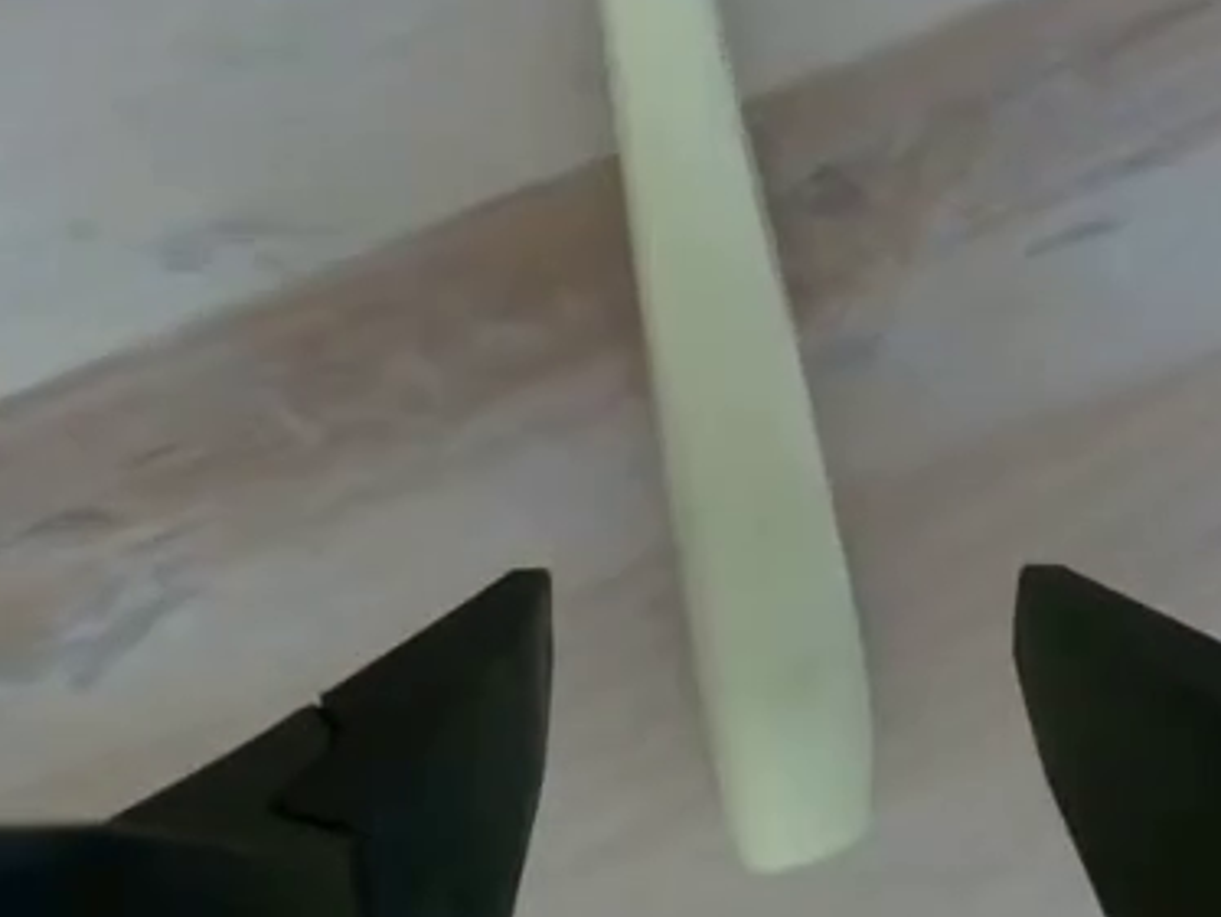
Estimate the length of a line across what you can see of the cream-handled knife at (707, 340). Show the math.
Real size ~ 1.5 cm
Edge pixels: (648, 350), (793, 327)
Size in the image = sqrt((793 - 648)**2 + (350 - 327)**2) = 147 px
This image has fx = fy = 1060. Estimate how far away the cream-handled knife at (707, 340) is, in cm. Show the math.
Distance from the camera = focal length * real size / size in the image = 1060 * 1.5 / 147 = 10.8 cm
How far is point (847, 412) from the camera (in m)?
0.124
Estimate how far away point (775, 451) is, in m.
0.113
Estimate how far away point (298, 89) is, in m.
0.107
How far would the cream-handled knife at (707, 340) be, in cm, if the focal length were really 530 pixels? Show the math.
Distance from the camera = focal length * real size / size in the image = 530 * 1.5 / 147 = 5.4 cm
